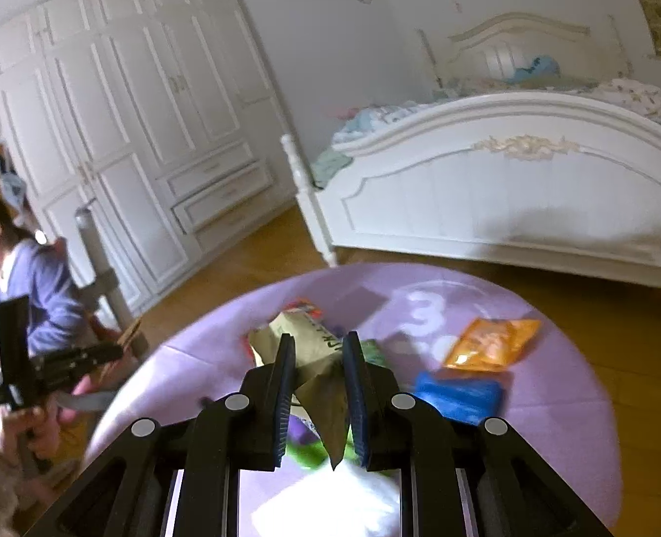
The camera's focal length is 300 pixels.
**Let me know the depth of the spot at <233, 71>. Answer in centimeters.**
209.5

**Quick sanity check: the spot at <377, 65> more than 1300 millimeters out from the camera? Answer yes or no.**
yes

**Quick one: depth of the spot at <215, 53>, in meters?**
1.936

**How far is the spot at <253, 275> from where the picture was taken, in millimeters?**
1806

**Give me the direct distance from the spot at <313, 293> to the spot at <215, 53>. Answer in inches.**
99.3

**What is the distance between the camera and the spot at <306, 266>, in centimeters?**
170.4

